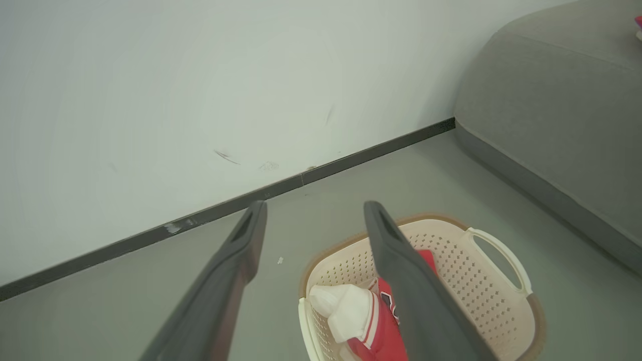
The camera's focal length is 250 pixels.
The garment at x=388, y=326 and the spot at pixel x=357, y=141 differ in depth, and the closer of them is the garment at x=388, y=326.
The camera sees the basket at x=481, y=301 at a depth of 15 in.
Judging by eye, the spot at pixel x=114, y=234 is 22 in from the camera.
